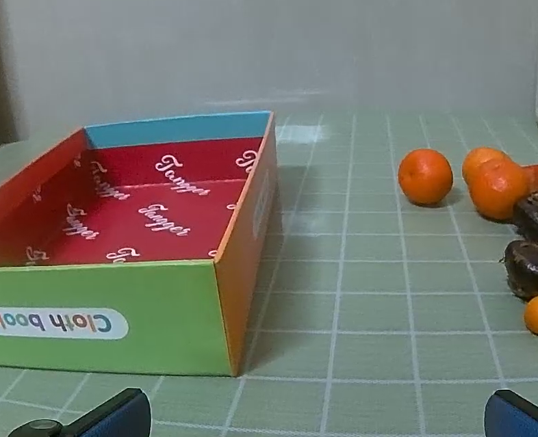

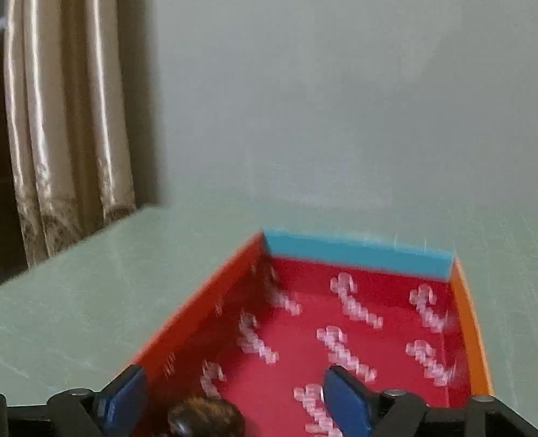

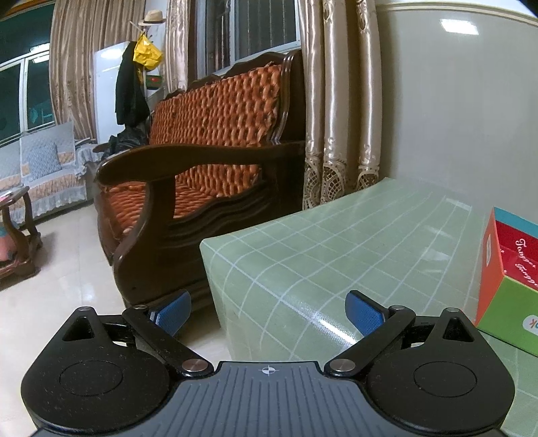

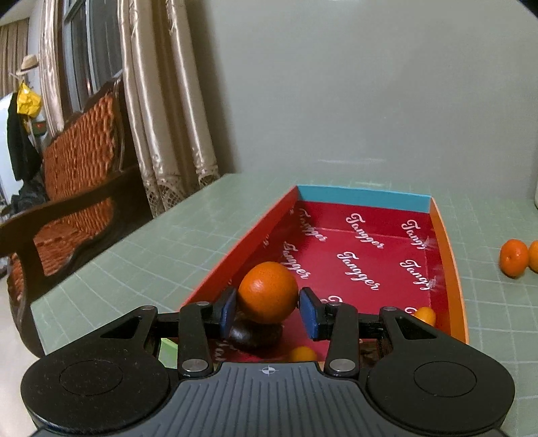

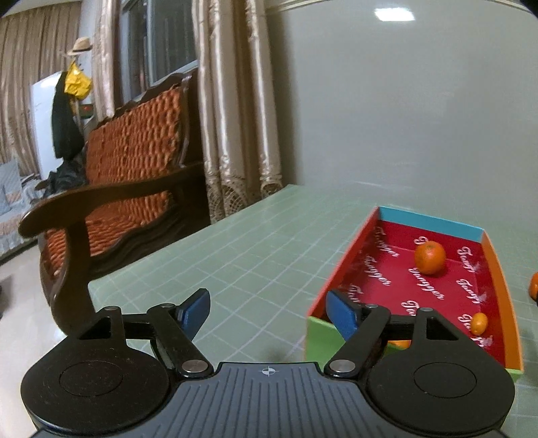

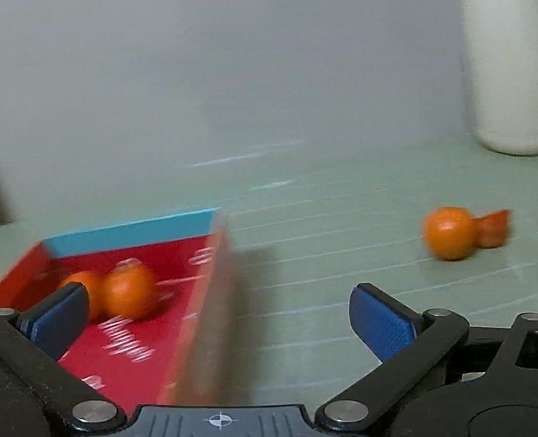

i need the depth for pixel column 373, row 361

About 227 millimetres

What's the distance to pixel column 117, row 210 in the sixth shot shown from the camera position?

About 551 millimetres

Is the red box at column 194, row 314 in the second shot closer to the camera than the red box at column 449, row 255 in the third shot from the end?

No

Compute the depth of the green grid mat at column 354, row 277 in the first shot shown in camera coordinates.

About 278 millimetres

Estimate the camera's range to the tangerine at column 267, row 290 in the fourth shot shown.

About 129 millimetres

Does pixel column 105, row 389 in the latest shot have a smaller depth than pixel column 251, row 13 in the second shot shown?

Yes

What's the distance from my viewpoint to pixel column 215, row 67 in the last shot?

About 517 millimetres

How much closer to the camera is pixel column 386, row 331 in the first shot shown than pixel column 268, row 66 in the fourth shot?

255 millimetres

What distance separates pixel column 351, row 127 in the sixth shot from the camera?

About 533 millimetres

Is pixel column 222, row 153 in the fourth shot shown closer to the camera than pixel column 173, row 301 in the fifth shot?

No

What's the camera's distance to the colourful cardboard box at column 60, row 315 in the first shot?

About 203 millimetres

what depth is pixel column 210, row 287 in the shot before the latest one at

About 285 millimetres

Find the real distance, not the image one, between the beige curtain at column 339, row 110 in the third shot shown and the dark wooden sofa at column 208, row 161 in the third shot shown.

About 350 millimetres

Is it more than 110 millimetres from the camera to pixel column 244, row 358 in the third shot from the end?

Yes

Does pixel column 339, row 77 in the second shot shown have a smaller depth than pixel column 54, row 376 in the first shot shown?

No

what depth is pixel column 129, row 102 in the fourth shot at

About 511 millimetres

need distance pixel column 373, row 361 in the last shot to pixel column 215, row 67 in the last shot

About 417 millimetres

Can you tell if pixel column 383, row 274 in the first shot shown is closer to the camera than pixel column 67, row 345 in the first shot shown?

No

